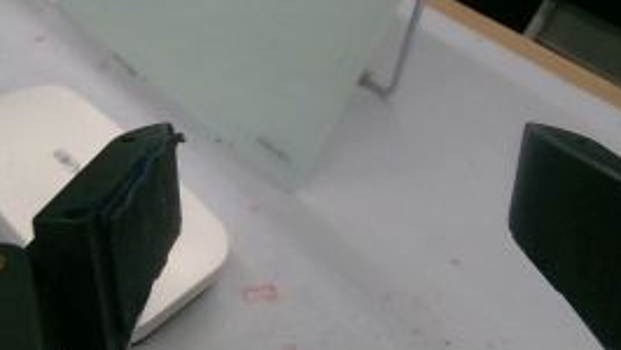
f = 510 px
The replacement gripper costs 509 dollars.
What's the z-distance of the point at (458, 120) from the camera?
Answer:
It's about 0.343 m away.
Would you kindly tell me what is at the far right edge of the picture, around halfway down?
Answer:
It is a black gripper finger.
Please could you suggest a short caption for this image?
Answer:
Gripper open above a marked pale tabletop
Could you estimate how much farther the point at (229, 47) is from the camera than the point at (45, 166)?
Answer:
That's about 0.062 m.
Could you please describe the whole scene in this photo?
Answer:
Two black gripper fingers reach in from the left and right over a pale surface with scattered reddish marks. A pale green panel with a metal wire beside it is at the top, and a white object with rounded corners lies on the left. A light brown edge and a dark area are visible in the upper right corner.
Which sits closer to the camera, the point at (370, 264) or the point at (458, 127), in this frame?
Answer:
Looks like the point at (370, 264).
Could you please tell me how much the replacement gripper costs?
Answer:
The replacement gripper costs 509 dollars.
Which of these two is further from the camera: the point at (225, 155), the point at (129, 260)?
Answer:
It would be the point at (225, 155).
